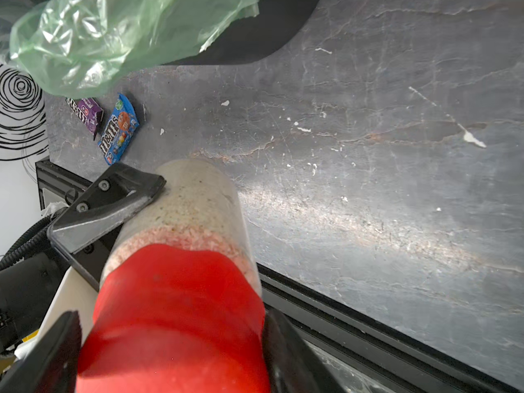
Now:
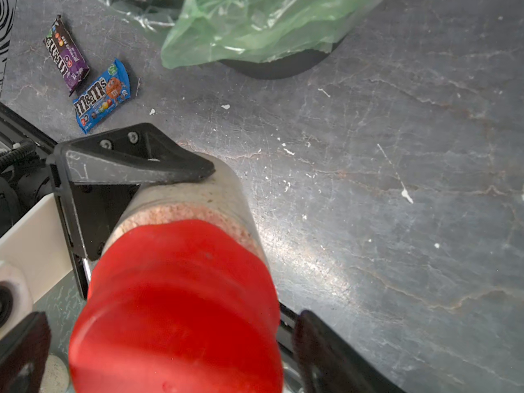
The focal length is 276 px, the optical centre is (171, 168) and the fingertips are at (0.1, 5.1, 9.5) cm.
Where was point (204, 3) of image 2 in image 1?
[33, 36]
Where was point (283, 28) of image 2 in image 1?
[140, 20]
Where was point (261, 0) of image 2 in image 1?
[78, 9]
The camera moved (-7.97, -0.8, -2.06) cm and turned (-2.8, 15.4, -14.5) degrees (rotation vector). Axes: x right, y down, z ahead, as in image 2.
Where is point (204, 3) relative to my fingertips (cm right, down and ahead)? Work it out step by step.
Match in image 1: (33, 36)
Lens distortion: small
Corrected for the turn = (33, 36) rotated by (2.8, -15.4, 14.5) degrees = (-31, -55)
Parallax in x = -31 − 204 = -235 px
Pixels from centre = -31 − 171 = -202 px
Depth = (focal length × move right − pixels from centre × move ahead) / parallax = (276 × (-7.97) − (-202) × (-2.06)) / (-235) = (-2199.72 − 416.12) / (-235) = -2615.84 / (-235) = 11.1 cm
Right of the camera ≈ 1.3 cm
Down from the camera ≈ -6.2 cm
From the fingertips = (right, down, depth) − fingertips = (1.3, -6.2, 11.1) − (0.1, 5.1, 9.5) = (1.2, -11.3, 1.6) cm
Between the fingers? no
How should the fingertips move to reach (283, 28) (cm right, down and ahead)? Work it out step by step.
Match in image 1: (140, 20)
Lens distortion: small
Corrected for the turn = (140, 20) rotated by (2.8, -15.4, 14.5) degrees = (104, -19)
Parallax in x = 104 − 283 = -179 px
Pixels from centre = 104 − 171 = -67 px
Depth = (focal length × move right − pixels from centre × move ahead) / parallax = (276 × (-7.97) − (-67) × (-2.06)) / (-179) = (-2199.72 − 138.02) / (-179) = -2337.74 / (-179) = 13.1 cm
Right of the camera ≈ 5.3 cm
Down from the camera ≈ -6.2 cm
From the fingertips = (right, down, depth) − fingertips = (5.3, -6.2, 13.1) − (0.1, 5.1, 9.5) = (5.2, -11.3, 3.6) cm
Between the fingers? no
